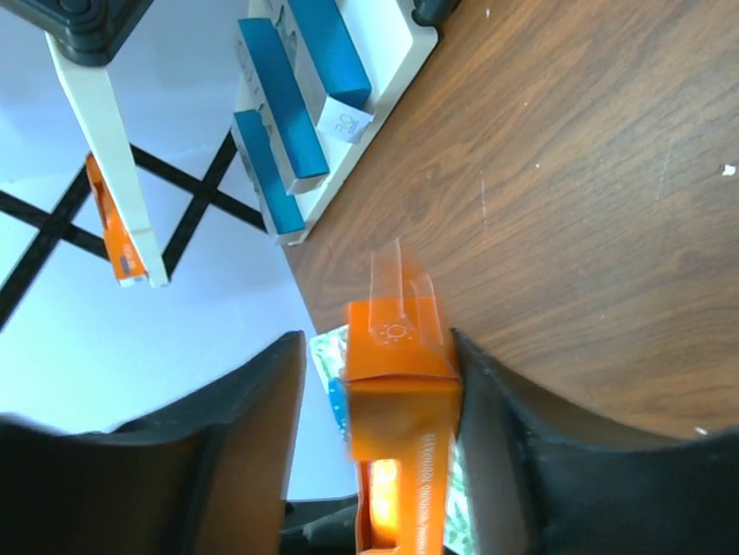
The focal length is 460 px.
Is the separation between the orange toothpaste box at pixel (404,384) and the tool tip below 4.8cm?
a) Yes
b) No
a) Yes

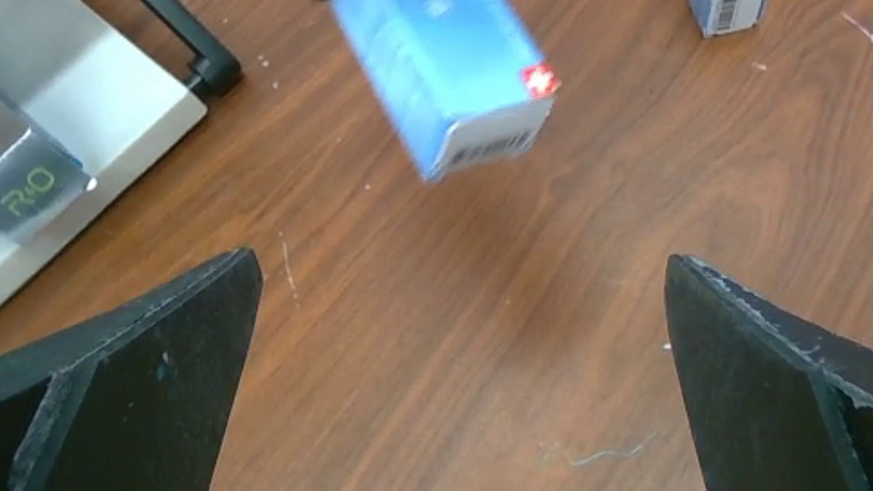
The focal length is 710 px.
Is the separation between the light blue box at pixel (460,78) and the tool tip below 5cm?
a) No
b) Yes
a) No

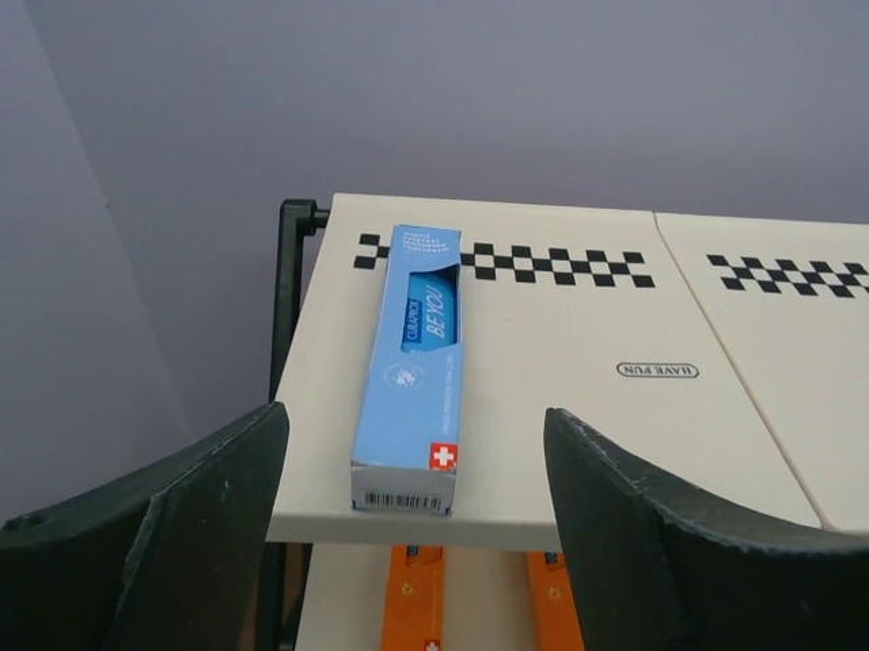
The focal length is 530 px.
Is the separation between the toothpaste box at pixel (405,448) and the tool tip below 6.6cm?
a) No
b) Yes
b) Yes

